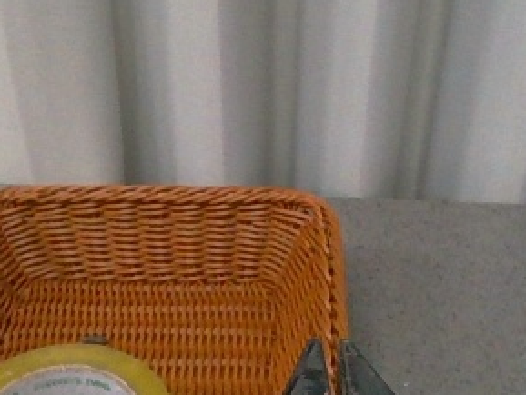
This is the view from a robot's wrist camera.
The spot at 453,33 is 137 millimeters above the table.
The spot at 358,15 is 159 millimeters above the table.
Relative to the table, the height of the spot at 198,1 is 170 millimeters.
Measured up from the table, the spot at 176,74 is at 109 millimeters.
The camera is 332 millimeters above the table.
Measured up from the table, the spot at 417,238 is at 0 millimeters.
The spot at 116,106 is 79 millimeters above the table.
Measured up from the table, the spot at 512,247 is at 0 millimeters.
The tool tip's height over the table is 260 millimeters.
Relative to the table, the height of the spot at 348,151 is 41 millimeters.
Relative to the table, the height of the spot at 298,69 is 104 millimeters.
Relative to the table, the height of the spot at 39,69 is 120 millimeters.
